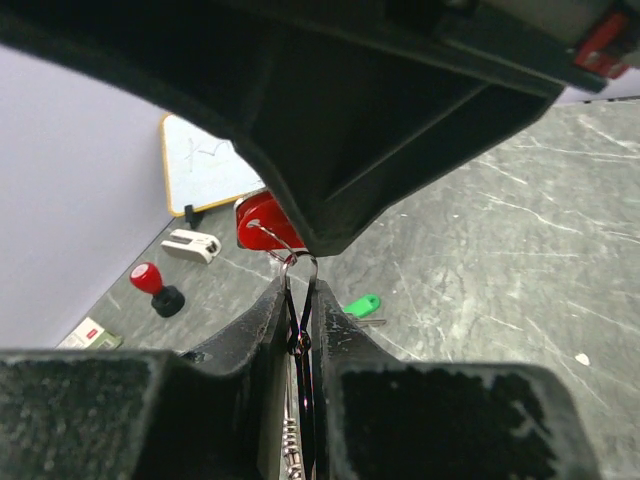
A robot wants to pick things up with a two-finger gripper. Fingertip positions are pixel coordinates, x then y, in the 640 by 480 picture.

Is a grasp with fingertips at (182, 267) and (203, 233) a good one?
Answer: Yes

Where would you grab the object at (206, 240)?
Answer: [[184, 271], [203, 231]]

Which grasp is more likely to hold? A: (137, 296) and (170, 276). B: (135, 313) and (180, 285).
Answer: A

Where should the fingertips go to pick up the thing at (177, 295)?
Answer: [[140, 298], [167, 273]]

